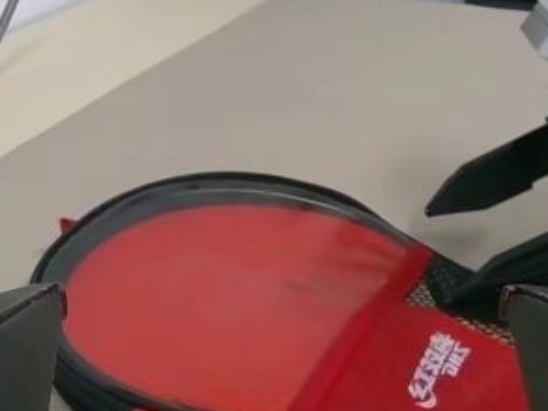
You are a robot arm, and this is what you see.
Operator: Depth to the table tennis paddle at (x=217, y=301), please.
Robot: 342mm.
Operator: depth from camera for pixel (x=533, y=135)
Robot: 358mm.
Operator: depth check: pixel (x=259, y=240) vs pixel (x=107, y=359), which is farther
Robot: Pixel (x=259, y=240).
Operator: How far would I have to move to get from pixel (x=193, y=352) to pixel (x=126, y=380) in a straight line?
Robot: 32mm.
Operator: I'd like to know which is nearer the camera: pixel (x=193, y=352) or pixel (x=32, y=71).
Robot: Pixel (x=193, y=352).
Operator: What's the distance to pixel (x=126, y=380) from the camera position?
Robot: 296mm.
Operator: what's the real distance the table tennis paddle at (x=217, y=301) to pixel (x=259, y=240)
Robot: 51mm.
Operator: distance camera pixel (x=388, y=320)
Robot: 314mm.
